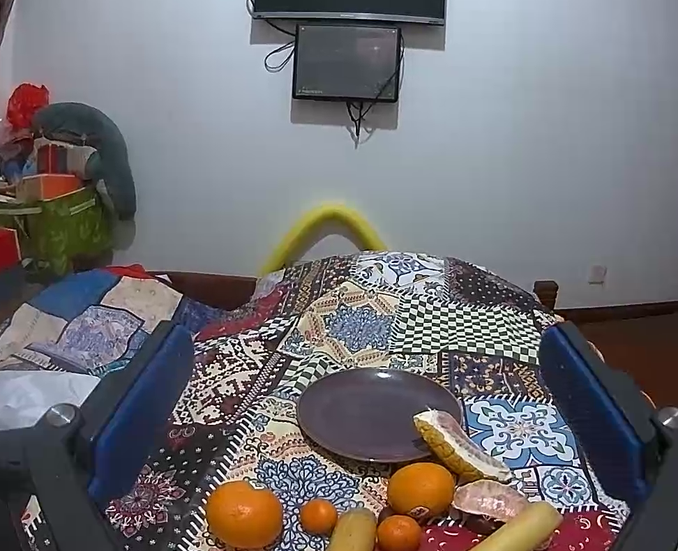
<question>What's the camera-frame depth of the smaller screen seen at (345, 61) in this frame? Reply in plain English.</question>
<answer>In camera coordinates, the smaller screen seen at (345, 61) has a depth of 140.4 cm.</answer>
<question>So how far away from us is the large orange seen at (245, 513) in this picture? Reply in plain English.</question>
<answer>Seen from the camera, the large orange seen at (245, 513) lies at a depth of 30.7 cm.</answer>
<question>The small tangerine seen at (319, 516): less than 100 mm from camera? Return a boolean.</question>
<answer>False</answer>
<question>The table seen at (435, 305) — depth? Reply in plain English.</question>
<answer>Relative to the camera, the table seen at (435, 305) sits at a depth of 80.1 cm.</answer>
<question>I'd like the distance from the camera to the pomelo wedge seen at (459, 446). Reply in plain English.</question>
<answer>The pomelo wedge seen at (459, 446) lies at roughly 39.8 cm from the camera.</answer>
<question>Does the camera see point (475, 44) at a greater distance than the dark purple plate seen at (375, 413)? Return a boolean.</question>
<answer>True</answer>
